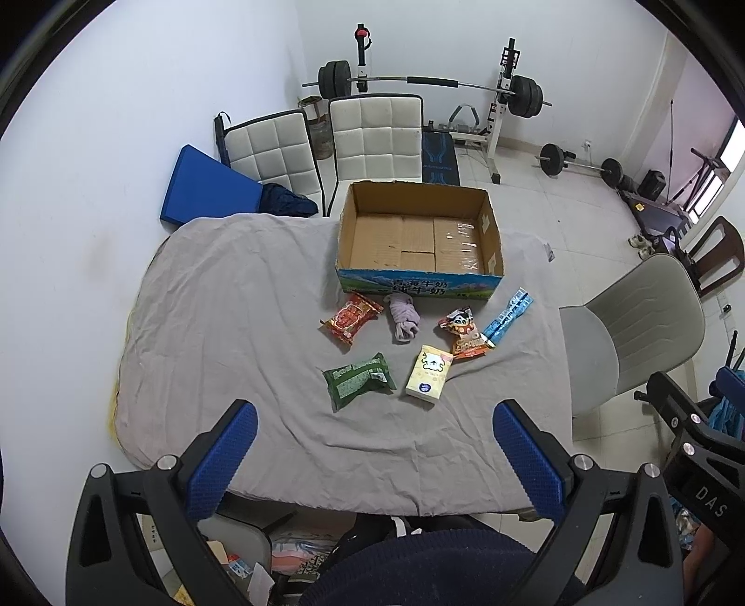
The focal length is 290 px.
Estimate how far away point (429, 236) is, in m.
0.669
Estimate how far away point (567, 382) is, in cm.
50.3
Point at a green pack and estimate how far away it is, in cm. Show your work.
Location: (358, 380)
Edge pixels: (328, 392), (388, 369)
Size in pixels = √((388 - 328)² + (392 - 369)²) = 64 px
Actual size ≈ 12.3 cm
Depth = focal length · actual size / size in pixels = 290 · 12.3 / 64 = 55.7 cm
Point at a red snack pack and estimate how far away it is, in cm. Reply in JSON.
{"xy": [352, 317], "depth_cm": 56.9}
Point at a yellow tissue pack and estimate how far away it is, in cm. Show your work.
Location: (429, 378)
Edge pixels: (419, 399), (438, 349)
Size in pixels = √((438 - 419)² + (399 - 349)²) = 53 px
Actual size ≈ 9.7 cm
Depth = focal length · actual size / size in pixels = 290 · 9.7 / 53 = 53.1 cm
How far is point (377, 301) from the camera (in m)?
0.606
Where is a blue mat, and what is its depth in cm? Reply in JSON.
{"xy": [204, 191], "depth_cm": 81.1}
